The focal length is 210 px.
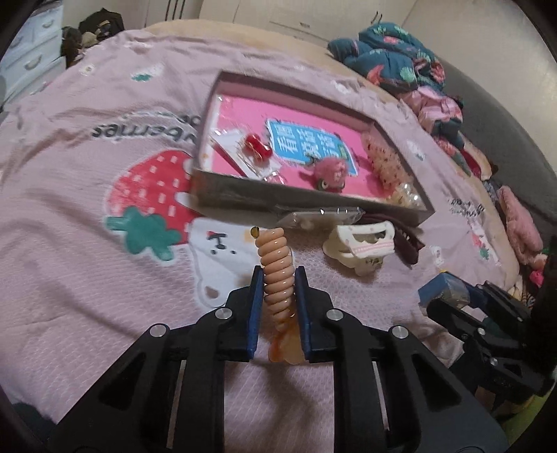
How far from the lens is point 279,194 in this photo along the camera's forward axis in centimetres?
16.5

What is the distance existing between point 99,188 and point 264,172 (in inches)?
6.19

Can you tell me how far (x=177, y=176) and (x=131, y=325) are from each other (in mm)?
130

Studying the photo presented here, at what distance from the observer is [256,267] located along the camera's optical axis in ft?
0.379

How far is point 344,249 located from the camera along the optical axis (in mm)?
165

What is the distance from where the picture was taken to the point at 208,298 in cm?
12.6

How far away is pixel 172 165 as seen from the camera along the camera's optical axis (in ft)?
0.581

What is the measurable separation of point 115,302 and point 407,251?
0.273 metres

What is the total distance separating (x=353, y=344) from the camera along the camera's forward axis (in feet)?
0.195

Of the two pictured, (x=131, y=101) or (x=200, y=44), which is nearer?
(x=131, y=101)

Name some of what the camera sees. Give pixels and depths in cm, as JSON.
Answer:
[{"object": "fuzzy pink charm", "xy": [331, 172], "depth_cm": 21.3}, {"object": "cardboard tray", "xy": [243, 190], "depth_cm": 15.7}, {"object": "peach spiral hair coil", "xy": [274, 264], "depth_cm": 11.1}]

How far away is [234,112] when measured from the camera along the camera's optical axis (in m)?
0.259

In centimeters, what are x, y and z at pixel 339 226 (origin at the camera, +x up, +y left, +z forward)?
(-0.4, -4.9, 16.7)

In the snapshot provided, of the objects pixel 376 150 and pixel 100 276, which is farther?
pixel 376 150

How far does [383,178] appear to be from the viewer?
0.872ft

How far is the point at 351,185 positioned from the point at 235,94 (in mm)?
220

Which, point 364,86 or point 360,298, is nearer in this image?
point 360,298

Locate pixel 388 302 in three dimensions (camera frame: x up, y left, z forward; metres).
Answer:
(-0.076, -0.105, 0.174)
